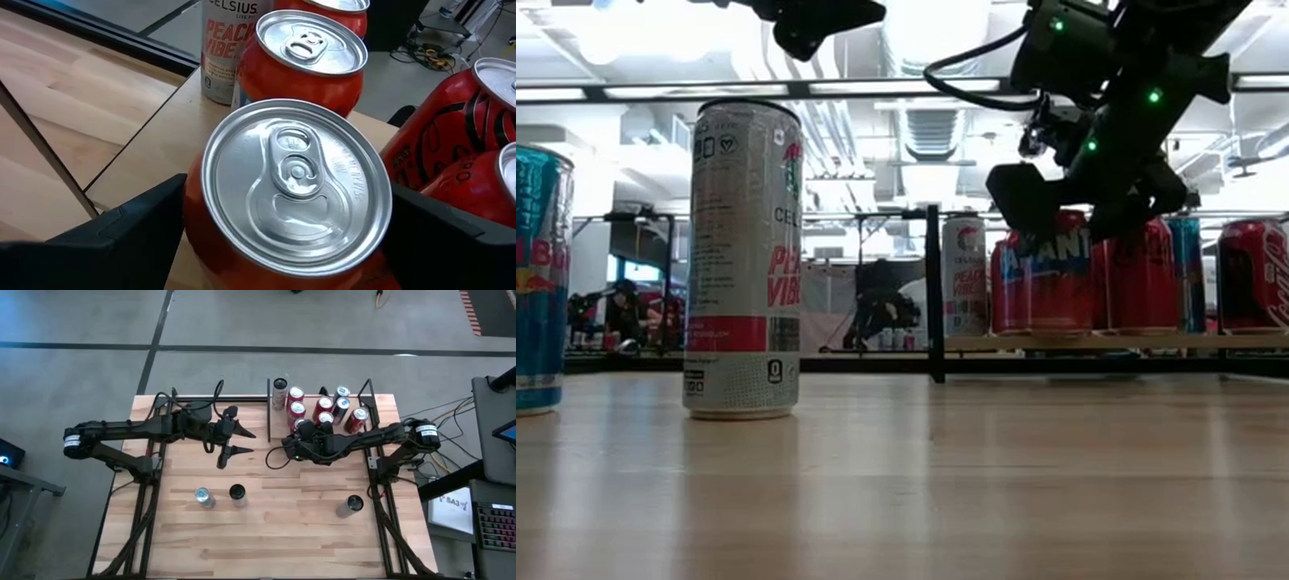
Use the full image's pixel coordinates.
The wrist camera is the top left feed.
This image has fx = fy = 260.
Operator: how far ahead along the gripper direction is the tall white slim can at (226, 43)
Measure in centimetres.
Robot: 12.4cm.
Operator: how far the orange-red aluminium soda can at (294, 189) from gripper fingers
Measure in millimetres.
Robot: 40mm.
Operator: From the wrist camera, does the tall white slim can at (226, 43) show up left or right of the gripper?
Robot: Left.
